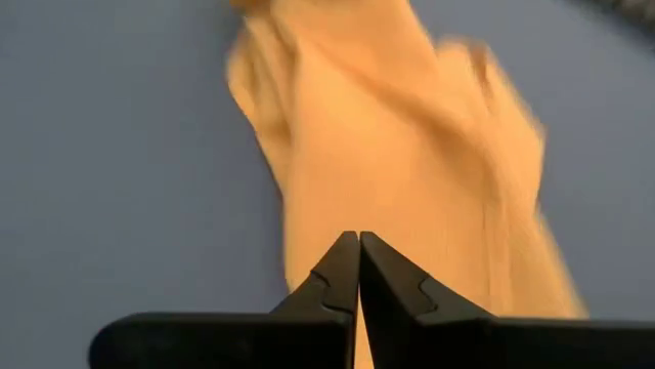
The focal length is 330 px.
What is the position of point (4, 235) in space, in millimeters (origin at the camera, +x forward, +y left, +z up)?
(189, 188, -28)

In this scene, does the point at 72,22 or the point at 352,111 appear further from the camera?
the point at 72,22

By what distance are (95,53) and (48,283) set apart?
20.5 centimetres

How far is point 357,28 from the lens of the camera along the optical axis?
246 millimetres

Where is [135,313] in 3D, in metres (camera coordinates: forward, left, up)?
(0.178, 0.106, -0.069)

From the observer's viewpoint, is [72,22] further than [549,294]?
Yes

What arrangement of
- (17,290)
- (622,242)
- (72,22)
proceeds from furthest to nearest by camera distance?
(72,22) > (622,242) > (17,290)

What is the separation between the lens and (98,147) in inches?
9.07

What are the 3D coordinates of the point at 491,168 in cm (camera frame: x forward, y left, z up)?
(22.4, -11.1, 1.2)

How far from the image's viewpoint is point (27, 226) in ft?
0.634

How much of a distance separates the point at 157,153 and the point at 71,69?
0.124 m

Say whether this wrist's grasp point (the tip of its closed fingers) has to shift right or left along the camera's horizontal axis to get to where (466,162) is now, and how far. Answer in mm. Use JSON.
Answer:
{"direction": "right", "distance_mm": 85}

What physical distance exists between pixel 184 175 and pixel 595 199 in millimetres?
306

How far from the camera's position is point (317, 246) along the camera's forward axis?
0.193 meters

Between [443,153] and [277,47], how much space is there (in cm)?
15.0

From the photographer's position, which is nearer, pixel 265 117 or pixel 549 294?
pixel 549 294

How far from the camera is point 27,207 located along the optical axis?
20.0cm

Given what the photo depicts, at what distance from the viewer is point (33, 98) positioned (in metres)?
0.248

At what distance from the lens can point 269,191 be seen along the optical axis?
0.225 metres

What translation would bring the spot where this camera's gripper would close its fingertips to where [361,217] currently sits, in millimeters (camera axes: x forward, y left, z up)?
(97, -10, -1)

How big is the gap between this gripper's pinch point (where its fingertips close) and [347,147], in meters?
0.120

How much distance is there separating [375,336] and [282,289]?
0.117 m

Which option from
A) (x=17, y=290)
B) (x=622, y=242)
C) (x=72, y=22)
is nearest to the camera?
(x=17, y=290)

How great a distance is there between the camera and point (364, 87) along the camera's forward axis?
0.243 meters

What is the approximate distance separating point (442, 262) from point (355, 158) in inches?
3.38

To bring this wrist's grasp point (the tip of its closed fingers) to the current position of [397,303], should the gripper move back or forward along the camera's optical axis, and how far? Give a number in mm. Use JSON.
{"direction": "back", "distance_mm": 44}

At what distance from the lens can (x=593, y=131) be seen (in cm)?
29.6
